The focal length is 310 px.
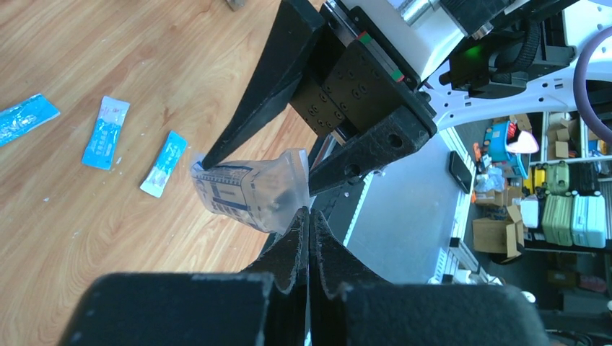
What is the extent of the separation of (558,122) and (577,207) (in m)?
1.25

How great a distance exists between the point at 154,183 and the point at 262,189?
23.7 cm

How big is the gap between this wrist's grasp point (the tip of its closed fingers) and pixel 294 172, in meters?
0.02

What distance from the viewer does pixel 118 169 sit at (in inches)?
12.86

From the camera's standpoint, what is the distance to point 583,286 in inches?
165.84

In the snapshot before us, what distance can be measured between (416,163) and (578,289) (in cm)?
511.0

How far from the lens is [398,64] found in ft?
0.48

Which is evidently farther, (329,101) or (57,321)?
(57,321)

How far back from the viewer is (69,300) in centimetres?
28.9

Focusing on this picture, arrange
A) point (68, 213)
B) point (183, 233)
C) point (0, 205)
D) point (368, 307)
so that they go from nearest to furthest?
point (368, 307) < point (0, 205) < point (68, 213) < point (183, 233)

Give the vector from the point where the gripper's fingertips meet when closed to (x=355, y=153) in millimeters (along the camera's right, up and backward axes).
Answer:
(25, 30, -19)

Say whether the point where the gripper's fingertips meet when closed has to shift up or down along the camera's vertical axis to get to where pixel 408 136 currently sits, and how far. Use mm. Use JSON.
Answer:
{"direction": "up", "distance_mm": 36}

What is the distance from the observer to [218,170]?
19.0cm

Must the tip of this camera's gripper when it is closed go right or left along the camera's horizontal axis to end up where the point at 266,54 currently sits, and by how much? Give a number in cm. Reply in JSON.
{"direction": "left", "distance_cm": 2.2}

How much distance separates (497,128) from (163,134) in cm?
396.4

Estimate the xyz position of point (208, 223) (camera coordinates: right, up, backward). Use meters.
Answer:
(-0.129, -0.059, -0.389)

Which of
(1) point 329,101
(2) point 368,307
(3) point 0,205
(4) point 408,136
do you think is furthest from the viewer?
(3) point 0,205

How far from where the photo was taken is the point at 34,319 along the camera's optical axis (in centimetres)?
27.1

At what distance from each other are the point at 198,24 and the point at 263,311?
45.0 centimetres

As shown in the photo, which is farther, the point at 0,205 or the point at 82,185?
the point at 82,185

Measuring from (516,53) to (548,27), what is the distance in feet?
0.15

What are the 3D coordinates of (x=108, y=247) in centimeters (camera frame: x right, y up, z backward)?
(-20.6, -7.3, -31.4)

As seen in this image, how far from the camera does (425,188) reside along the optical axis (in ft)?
2.58

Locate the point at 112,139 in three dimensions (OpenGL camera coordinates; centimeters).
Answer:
(-20.6, 3.8, -32.0)

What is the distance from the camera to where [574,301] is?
4.21 metres

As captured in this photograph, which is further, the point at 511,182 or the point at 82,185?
the point at 511,182

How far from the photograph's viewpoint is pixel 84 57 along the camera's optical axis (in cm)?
31.4
